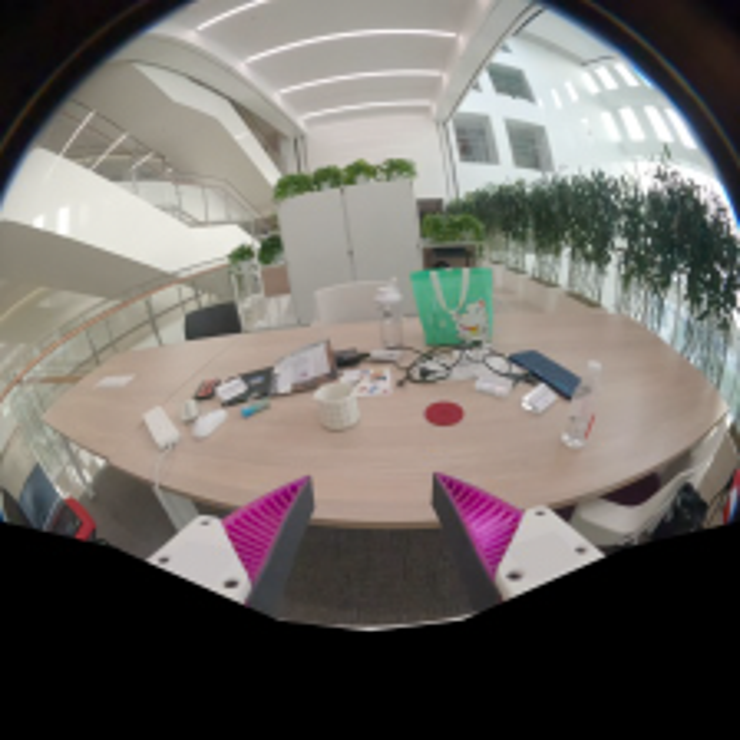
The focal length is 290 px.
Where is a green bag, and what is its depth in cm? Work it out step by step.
Pixel: (457, 305)
Endpoints: (419, 308), (489, 304)
Apparent size = √((489 - 419)² + (308 - 304)²) = 70 px
True size ≈ 22.6 cm
Distance from the camera = focal length × true size / apparent size = 290 × 22.6 / 70 = 93.6 cm
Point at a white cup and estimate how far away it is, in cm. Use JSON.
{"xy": [338, 407], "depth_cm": 59.2}
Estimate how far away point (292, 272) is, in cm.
304.8
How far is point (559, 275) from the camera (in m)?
3.017
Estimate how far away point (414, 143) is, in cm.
574.6
